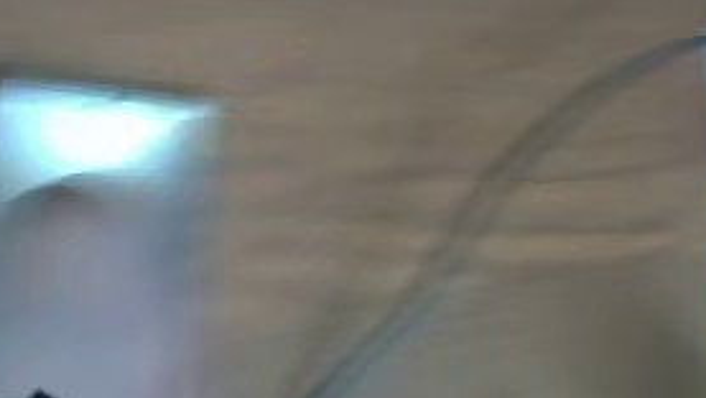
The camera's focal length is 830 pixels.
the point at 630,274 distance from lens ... 452 mm.
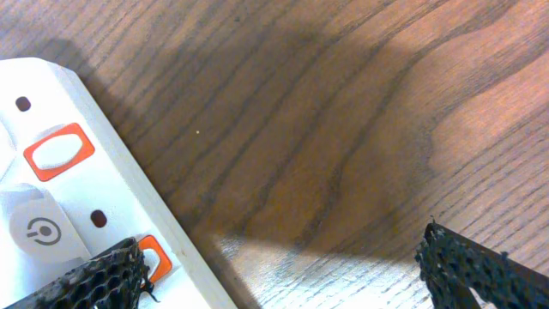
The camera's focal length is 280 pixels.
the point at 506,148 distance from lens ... 107 mm.
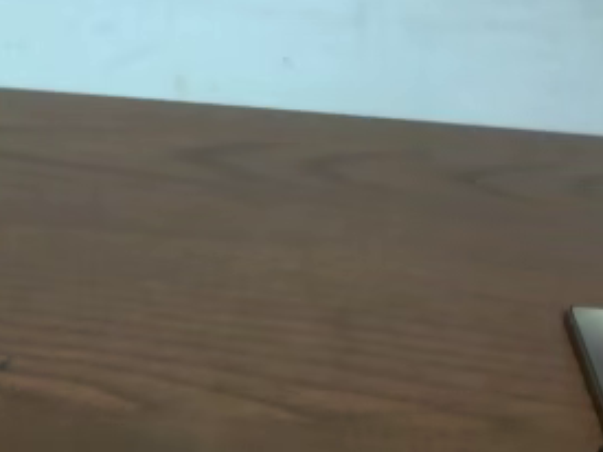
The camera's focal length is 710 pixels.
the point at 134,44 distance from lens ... 572 mm.
